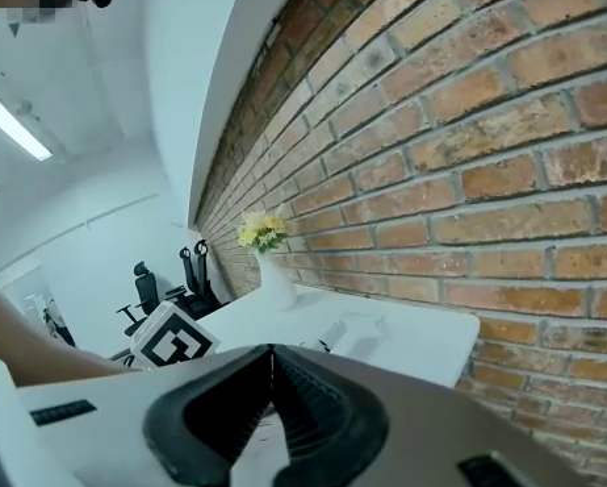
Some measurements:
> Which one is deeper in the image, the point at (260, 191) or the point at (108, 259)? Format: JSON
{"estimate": "point at (108, 259)"}
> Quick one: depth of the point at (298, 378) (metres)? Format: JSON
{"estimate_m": 0.08}
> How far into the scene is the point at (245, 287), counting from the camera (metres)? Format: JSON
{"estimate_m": 1.58}
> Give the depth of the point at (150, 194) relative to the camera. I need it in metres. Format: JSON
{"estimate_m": 2.42}
